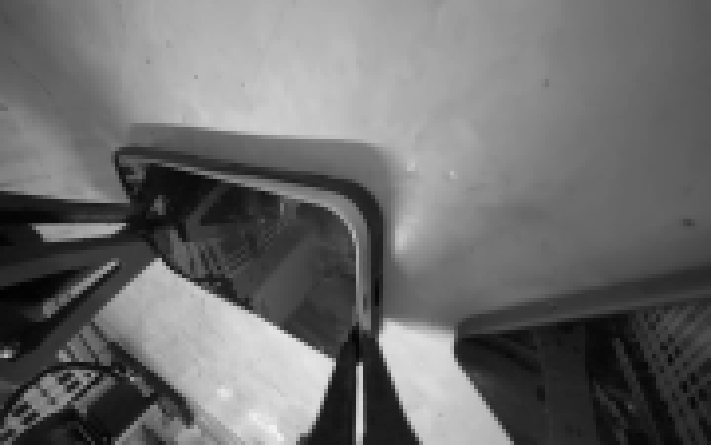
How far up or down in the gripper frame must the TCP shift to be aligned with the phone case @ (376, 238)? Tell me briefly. Jog 44 mm up.
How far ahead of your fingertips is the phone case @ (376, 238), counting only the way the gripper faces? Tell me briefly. I'd say 10 mm.
